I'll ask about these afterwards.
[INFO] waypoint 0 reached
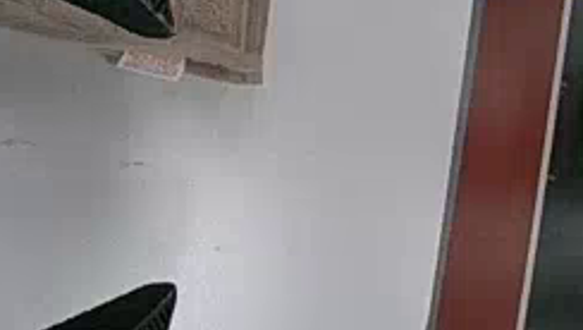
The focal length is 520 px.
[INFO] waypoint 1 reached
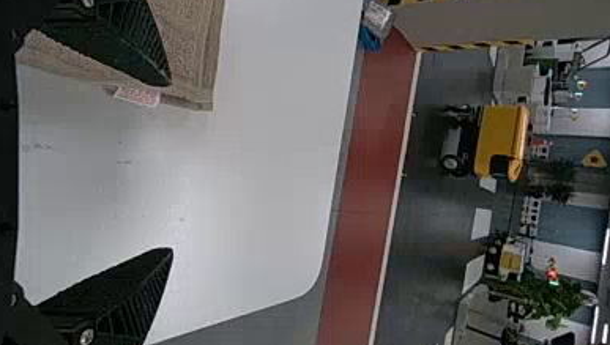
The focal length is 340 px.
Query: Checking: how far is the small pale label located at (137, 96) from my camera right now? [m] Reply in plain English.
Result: Its depth is about 0.22 metres.
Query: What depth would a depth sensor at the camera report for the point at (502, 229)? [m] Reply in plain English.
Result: It's 9.13 metres away.
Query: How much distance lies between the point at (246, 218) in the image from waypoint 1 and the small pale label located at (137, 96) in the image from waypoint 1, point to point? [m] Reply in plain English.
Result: My estimate is 0.16 metres.
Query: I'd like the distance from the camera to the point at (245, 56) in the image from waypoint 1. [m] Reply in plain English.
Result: Maybe 0.31 metres.
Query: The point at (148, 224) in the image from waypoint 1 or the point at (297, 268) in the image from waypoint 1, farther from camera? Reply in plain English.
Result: That would be the point at (297, 268) in the image from waypoint 1.
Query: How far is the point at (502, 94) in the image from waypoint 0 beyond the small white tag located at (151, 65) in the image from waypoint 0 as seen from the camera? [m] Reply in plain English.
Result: Looks like 1.96 metres.
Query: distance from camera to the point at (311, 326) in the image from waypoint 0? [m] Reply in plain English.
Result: 0.34 metres from the camera.
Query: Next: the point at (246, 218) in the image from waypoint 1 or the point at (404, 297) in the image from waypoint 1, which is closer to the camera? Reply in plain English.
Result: That would be the point at (246, 218) in the image from waypoint 1.
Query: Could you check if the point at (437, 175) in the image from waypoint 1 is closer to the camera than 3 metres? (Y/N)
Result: N
